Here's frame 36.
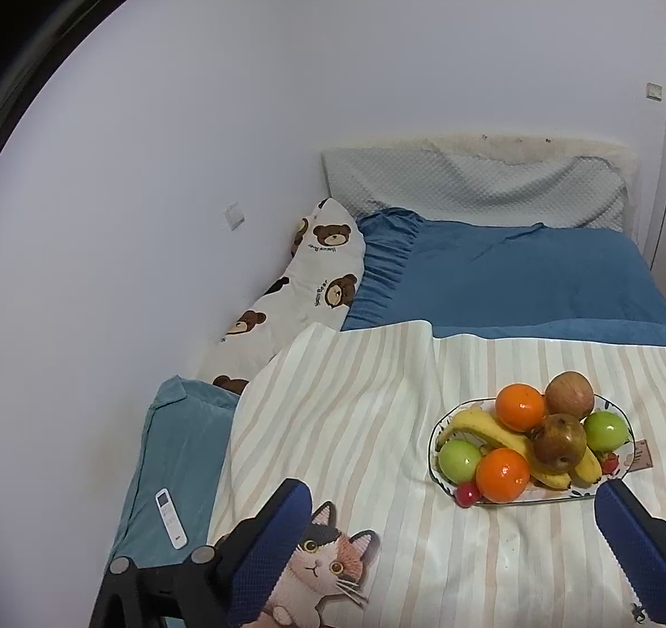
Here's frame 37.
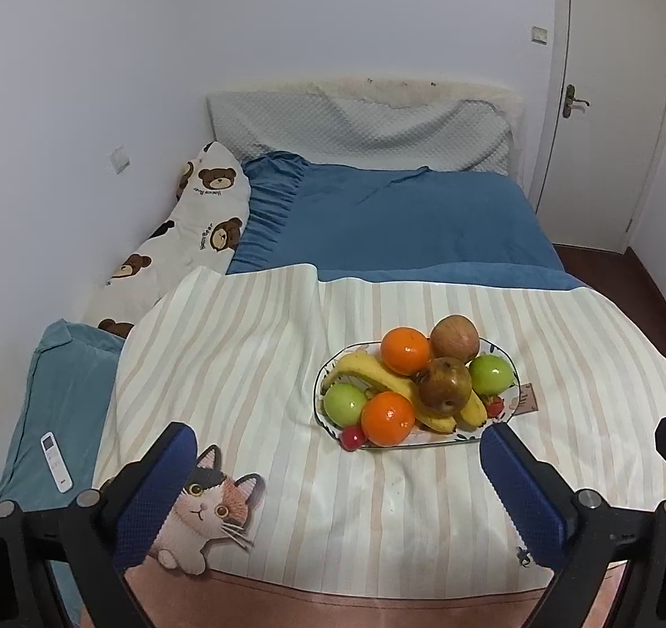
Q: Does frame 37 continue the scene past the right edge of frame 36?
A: yes
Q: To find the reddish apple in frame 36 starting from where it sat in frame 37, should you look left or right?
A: right
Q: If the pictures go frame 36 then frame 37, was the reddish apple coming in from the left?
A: no
